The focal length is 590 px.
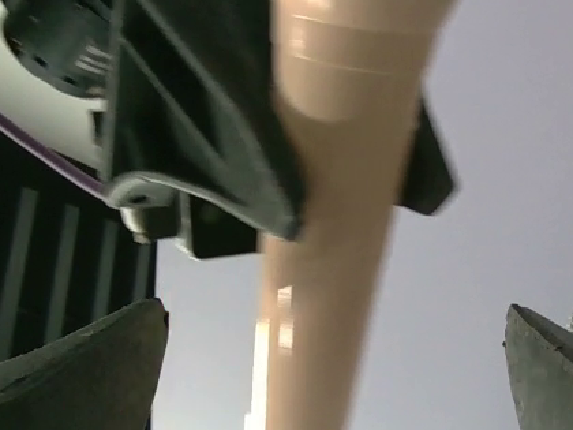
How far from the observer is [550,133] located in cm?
78.1

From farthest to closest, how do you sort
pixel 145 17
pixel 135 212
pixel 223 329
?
pixel 223 329 → pixel 135 212 → pixel 145 17

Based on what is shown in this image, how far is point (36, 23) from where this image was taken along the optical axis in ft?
0.892

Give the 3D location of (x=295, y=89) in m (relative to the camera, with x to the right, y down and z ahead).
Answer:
(0.002, -0.027, 0.128)

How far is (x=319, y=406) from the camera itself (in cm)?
16.8

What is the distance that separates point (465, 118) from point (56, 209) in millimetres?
1717

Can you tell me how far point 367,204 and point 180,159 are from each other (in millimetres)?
72

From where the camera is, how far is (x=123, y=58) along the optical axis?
0.175 metres

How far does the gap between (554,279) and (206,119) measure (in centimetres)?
69.2

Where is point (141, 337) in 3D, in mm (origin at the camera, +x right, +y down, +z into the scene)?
(-32, 28, 136)

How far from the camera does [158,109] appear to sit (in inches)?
7.59

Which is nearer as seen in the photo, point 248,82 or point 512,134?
point 248,82

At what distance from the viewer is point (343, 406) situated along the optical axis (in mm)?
173

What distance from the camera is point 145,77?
0.183m

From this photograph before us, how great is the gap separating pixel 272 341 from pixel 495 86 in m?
0.784

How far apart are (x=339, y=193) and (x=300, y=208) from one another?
0.012 m

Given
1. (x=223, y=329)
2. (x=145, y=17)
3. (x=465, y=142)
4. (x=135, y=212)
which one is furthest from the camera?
(x=223, y=329)

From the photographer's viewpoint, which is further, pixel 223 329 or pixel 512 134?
pixel 223 329

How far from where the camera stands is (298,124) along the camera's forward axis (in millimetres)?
130

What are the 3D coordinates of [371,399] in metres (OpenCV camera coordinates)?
(0.124, 0.267, 0.833)

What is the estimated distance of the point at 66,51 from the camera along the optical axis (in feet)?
0.898

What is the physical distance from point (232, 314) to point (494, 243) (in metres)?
0.413

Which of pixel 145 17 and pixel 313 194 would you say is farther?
pixel 145 17
